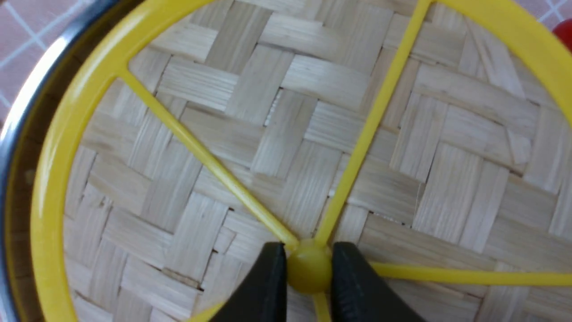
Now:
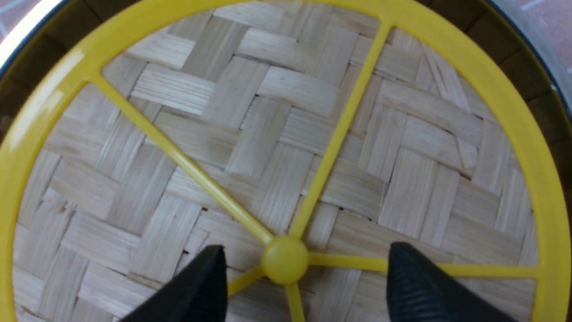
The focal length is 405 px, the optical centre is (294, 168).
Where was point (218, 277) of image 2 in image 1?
on the gripper
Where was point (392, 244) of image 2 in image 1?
on the gripper
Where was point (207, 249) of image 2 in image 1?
on the gripper
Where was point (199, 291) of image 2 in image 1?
on the gripper
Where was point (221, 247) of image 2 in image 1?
on the gripper
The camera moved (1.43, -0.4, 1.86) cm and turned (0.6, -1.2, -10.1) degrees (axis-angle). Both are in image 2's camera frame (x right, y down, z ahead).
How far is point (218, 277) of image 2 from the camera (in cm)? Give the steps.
Match in image 1: it moves with the camera, so can't triangulate
Estimated depth ≈ 10.4 cm
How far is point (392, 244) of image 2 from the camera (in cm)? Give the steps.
Match in image 1: it moves with the camera, so can't triangulate
Estimated depth ≈ 11.4 cm
